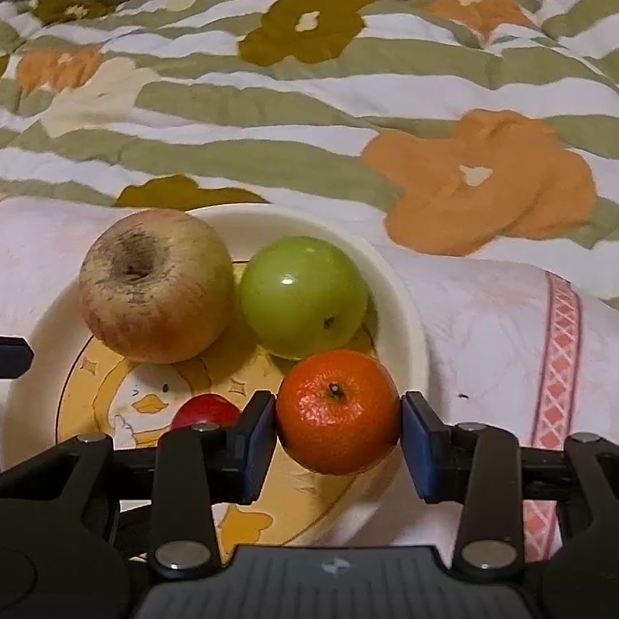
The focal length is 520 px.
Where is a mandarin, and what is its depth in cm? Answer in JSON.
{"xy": [339, 410], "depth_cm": 12.7}
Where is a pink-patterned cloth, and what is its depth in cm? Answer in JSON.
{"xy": [501, 333], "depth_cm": 23.6}
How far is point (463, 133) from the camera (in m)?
0.632
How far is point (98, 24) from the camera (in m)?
1.166
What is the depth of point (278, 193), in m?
0.610
